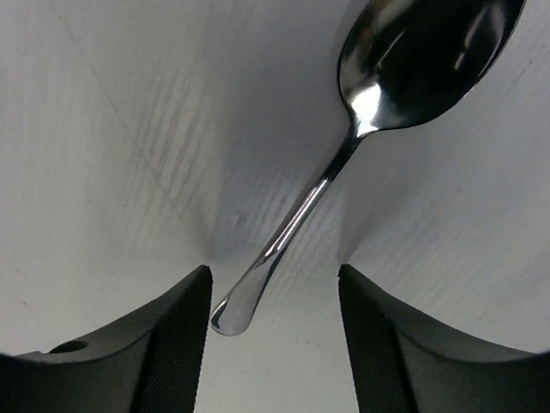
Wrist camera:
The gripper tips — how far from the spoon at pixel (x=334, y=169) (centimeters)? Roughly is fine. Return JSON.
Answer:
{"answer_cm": 5}
